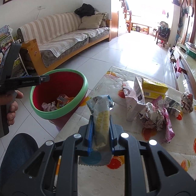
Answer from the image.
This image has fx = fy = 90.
The yellow box seen at x=154, y=89 appears at a camera distance of 29.7 cm.
Of the spot at x=118, y=131 and the spot at x=73, y=18, the more remote from the camera is the spot at x=73, y=18.
The 3D distance between the spot at x=73, y=18 and the white carton seen at x=133, y=98 comes to 206.5 cm.
